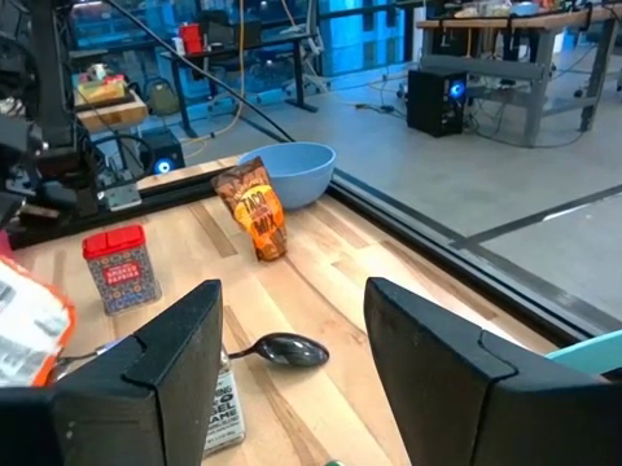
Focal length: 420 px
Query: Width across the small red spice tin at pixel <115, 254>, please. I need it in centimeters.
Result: 5.9cm
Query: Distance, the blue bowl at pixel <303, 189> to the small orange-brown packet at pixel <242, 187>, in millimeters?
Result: 128mm
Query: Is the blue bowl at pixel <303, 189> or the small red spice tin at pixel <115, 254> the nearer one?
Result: the small red spice tin
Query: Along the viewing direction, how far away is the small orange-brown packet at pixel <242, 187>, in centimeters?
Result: 51.0cm
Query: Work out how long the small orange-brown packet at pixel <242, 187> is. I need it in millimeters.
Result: 122mm
